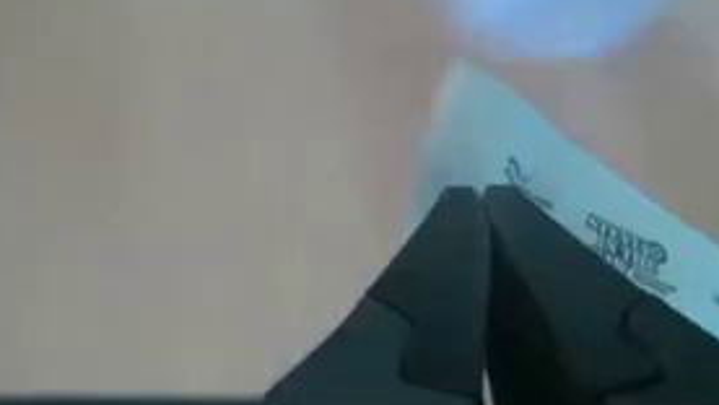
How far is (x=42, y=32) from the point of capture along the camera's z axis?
27.9 cm

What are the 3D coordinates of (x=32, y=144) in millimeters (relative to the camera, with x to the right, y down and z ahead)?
(-98, -18, 256)

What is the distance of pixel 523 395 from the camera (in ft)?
0.267

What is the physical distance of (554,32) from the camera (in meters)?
0.282

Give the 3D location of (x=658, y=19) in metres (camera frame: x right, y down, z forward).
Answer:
(0.116, -0.071, 0.315)

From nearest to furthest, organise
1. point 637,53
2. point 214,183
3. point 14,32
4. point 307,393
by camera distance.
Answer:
point 307,393
point 214,183
point 14,32
point 637,53

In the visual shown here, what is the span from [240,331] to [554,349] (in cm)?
17.2

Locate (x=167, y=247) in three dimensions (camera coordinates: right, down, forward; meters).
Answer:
(-0.054, 0.012, 0.244)

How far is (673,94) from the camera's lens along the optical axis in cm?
29.5

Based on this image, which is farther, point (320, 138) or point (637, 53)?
point (637, 53)

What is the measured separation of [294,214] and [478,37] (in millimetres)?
99

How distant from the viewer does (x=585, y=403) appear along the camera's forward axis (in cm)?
6.4

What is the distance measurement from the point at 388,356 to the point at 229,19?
243 millimetres

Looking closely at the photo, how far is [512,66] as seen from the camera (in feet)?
0.964

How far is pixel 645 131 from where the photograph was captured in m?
0.285

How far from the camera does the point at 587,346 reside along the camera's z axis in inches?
2.65

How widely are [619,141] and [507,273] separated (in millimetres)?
213

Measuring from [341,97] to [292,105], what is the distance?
1.7cm

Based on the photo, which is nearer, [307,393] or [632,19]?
[307,393]

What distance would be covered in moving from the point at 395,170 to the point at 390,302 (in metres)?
0.192

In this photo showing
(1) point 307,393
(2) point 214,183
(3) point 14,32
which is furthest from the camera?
(3) point 14,32

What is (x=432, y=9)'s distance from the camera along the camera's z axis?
304 mm

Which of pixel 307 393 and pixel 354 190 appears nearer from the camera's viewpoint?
pixel 307 393
